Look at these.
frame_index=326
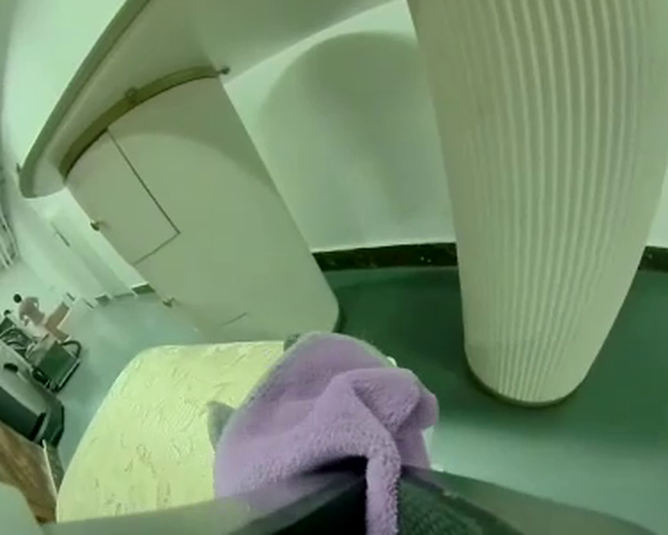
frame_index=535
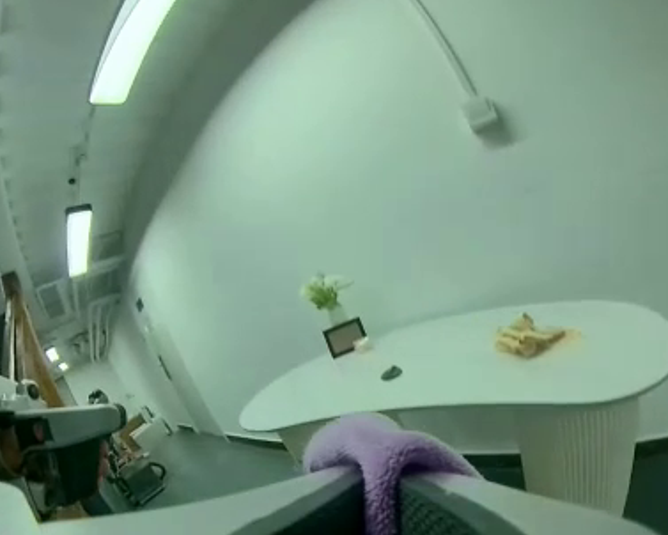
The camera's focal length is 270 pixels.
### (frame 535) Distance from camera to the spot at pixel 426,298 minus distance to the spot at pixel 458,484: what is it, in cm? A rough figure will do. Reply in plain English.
Relative to the camera, the spot at pixel 426,298 is deeper than the spot at pixel 458,484 by 87 centimeters.

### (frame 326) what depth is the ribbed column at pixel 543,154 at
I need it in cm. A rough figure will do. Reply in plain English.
The ribbed column at pixel 543,154 lies at roughly 19 centimeters from the camera.

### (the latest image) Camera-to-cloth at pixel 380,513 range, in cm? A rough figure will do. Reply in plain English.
The range from the camera to the cloth at pixel 380,513 is 7 centimeters.

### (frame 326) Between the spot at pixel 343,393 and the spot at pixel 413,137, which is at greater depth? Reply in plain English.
Of the two, the spot at pixel 343,393 and the spot at pixel 413,137, the farther is the spot at pixel 413,137.

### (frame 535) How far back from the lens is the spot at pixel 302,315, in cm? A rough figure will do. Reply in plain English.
The depth of the spot at pixel 302,315 is 134 centimeters.

